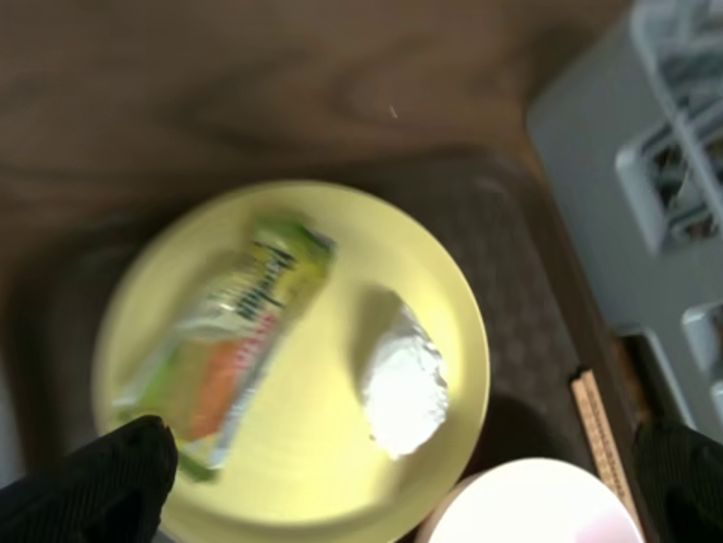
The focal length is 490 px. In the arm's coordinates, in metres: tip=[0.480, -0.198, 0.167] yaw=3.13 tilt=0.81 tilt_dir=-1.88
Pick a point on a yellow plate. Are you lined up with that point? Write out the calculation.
Yellow plate: at (311, 487)
Going straight down, the gripper lands at: (304, 434)
Gap right in the image ≈ 0.005 m
Gap up in the image ≈ -0.025 m
Image right, in the arm's axes = (cos(yaw), sin(yaw)) = (cos(3.13), sin(3.13)) = (-1.000, 0.012)
Image up, in the arm's axes = (-sin(yaw), cos(yaw)) = (-0.012, -1.000)
Move = gap right × image right + gap up × image up = 0.005 × (-1.000, 0.012) + (-0.025) × (-0.012, -1.000) = (-0.005, 0.025) m
New position = tip + move = (0.480, -0.198) + (-0.005, 0.025) = (0.475, -0.173) m
Distance to move = √((-0.005)² + 0.025²) = 0.025 m
Lined up (within 0.02 m)? 0.025 ≥ 0.02, so no
